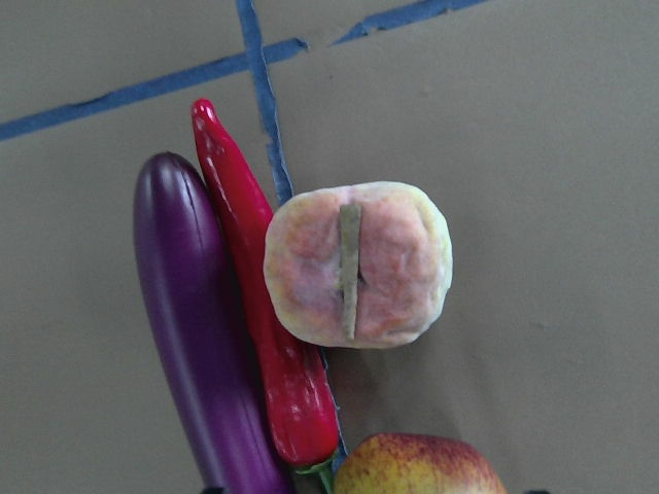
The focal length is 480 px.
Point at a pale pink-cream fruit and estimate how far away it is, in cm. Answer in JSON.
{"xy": [406, 257], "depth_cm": 17.2}
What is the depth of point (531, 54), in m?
0.232
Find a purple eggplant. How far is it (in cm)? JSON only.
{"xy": [183, 261], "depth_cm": 20.8}
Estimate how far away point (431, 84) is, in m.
0.239
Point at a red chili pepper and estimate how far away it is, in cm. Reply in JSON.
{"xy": [303, 421], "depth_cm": 21.1}
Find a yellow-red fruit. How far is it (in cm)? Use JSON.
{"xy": [389, 463], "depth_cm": 18.8}
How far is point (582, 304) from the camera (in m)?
0.225
